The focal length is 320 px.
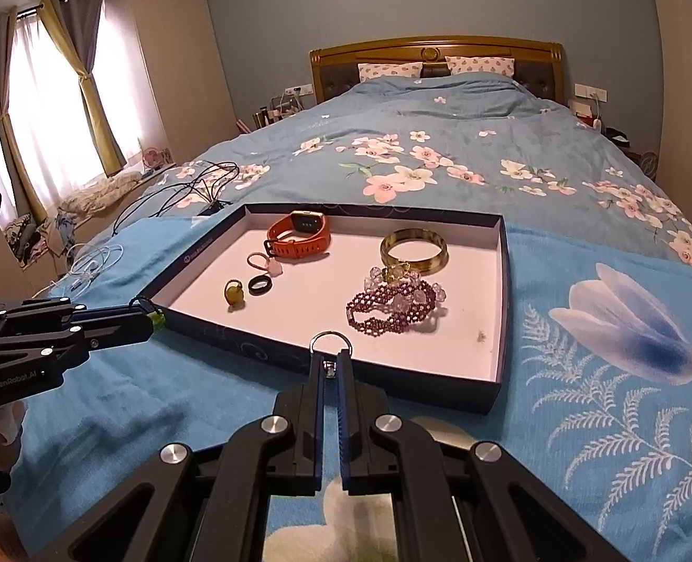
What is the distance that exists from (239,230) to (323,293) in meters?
0.170

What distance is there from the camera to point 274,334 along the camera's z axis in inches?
9.36

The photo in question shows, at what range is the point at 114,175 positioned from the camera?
195.1cm

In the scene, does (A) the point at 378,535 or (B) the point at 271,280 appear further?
(B) the point at 271,280

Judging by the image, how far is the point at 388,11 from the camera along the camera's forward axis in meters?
1.629

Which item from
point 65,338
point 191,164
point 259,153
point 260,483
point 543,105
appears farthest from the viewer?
point 543,105

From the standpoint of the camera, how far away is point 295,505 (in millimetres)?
135

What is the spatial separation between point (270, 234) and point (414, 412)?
9.29 inches

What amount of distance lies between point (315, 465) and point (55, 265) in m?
2.237

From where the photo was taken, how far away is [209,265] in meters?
0.333

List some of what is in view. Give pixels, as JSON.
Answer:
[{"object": "metal ring", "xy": [331, 342]}]

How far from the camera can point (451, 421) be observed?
16.2cm

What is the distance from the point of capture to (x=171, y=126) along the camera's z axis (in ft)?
6.778

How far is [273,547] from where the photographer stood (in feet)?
0.380

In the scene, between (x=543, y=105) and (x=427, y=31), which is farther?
(x=427, y=31)

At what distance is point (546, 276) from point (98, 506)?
11.94 inches

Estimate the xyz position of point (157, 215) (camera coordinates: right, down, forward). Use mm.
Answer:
(-524, -186, 778)

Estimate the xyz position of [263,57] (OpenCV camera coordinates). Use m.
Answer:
(-0.666, -1.892, 2.175)
